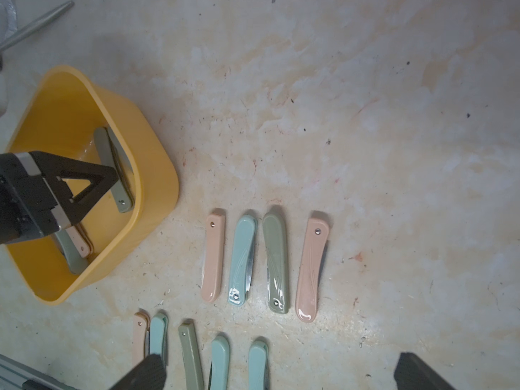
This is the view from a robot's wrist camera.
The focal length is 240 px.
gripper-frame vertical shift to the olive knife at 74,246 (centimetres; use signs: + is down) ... 8.8
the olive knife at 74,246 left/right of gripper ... left
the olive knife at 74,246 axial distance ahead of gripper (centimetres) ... 21.6
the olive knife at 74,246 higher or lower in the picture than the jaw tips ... higher
